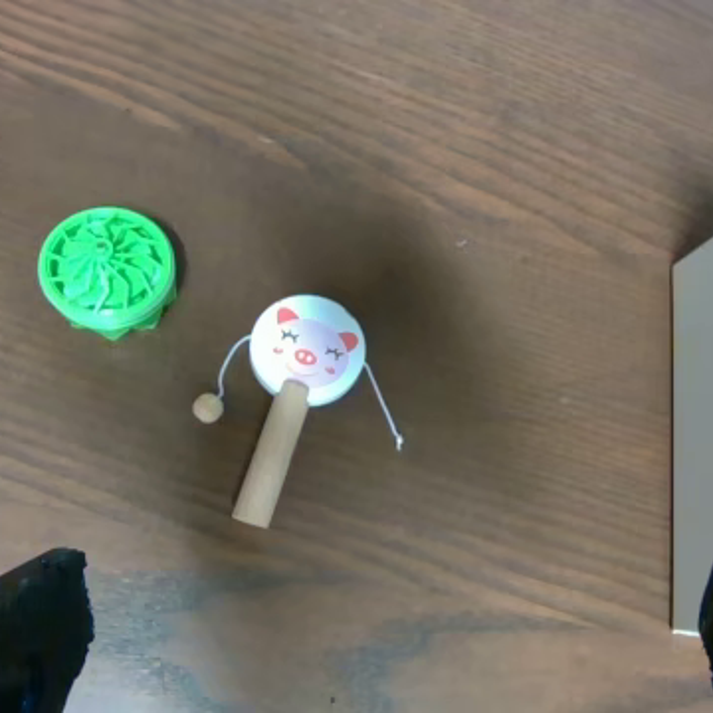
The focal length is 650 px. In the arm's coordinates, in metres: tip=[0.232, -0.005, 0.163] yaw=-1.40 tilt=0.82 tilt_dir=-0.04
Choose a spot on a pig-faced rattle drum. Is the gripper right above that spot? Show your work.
Pig-faced rattle drum: pixel (305, 339)
Where the gripper would land: (284, 584)
Offset right in the image ≈ 0.002 m
Offset up in the image ≈ 0.100 m
Image right, in the arm's axes = (cos(yaw), sin(yaw)) = (cos(-1.40), sin(-1.40)) = (0.170, -0.985)
Image up, in the arm's axes = (-sin(yaw), cos(yaw)) = (0.985, 0.170)
Move = offset right × image right + offset up × image up = 0.002 × (0.170, -0.985) + 0.100 × (0.985, 0.170) = (0.099, 0.015) m
New position = tip + move = (0.232, -0.005) + (0.099, 0.015) = (0.331, 0.010) m
Length of the move = √(0.099² + 0.015²) = 0.100 m
Lined up (within 0.02 m)? 0.100 ≥ 0.02, so no
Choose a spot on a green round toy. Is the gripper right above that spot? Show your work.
Green round toy: pixel (107, 256)
Where the gripper would land: (284, 584)
Offset right in the image ≈ -0.079 m
Offset up in the image ≈ 0.120 m
Image right, in the arm's axes = (cos(yaw), sin(yaw)) = (cos(-1.40), sin(-1.40)) = (0.170, -0.985)
Image up, in the arm's axes = (-sin(yaw), cos(yaw)) = (0.985, 0.170)
Move = offset right × image right + offset up × image up = -0.079 × (0.170, -0.985) + 0.120 × (0.985, 0.170) = (0.105, 0.098) m
New position = tip + move = (0.232, -0.005) + (0.105, 0.098) = (0.337, 0.093) m
Length of the move = √(0.105² + 0.098²) = 0.144 m
Lined up (within 0.02 m)? 0.144 ≥ 0.02, so no
